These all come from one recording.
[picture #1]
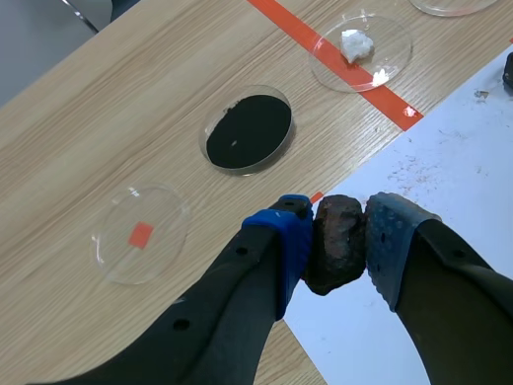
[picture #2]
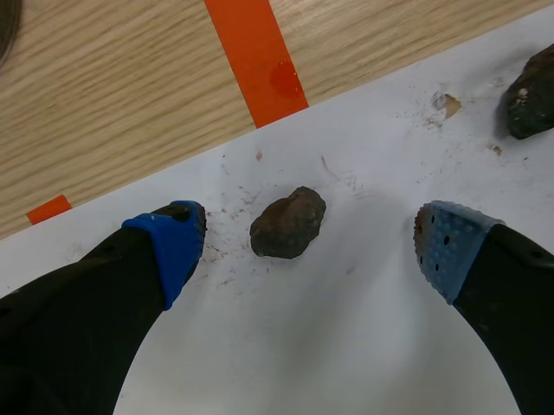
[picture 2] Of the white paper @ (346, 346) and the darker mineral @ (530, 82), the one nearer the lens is the darker mineral.
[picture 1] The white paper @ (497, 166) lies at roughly 27.5 centimetres from the camera.
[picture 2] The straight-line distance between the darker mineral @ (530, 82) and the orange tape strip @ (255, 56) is 8.6 centimetres.
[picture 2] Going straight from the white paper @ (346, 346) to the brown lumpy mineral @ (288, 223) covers 6.7 centimetres.
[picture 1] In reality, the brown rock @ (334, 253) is 2.0 centimetres wide.
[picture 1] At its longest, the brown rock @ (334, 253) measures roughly 3.7 centimetres.
